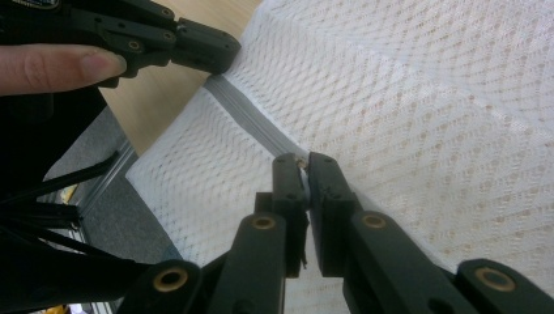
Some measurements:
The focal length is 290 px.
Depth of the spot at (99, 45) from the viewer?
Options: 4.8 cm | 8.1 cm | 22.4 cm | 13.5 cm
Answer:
13.5 cm
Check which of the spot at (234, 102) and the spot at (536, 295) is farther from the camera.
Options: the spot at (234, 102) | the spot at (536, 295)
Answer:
the spot at (234, 102)
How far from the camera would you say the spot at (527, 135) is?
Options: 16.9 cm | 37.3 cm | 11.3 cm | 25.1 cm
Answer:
11.3 cm
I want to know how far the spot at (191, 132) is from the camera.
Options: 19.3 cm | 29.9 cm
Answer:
19.3 cm
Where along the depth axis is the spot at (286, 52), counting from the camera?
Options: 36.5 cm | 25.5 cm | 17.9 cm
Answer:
17.9 cm
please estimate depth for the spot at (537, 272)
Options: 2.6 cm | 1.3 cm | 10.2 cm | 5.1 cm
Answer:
10.2 cm
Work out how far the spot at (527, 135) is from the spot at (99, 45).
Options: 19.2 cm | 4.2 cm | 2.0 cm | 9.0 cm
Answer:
19.2 cm
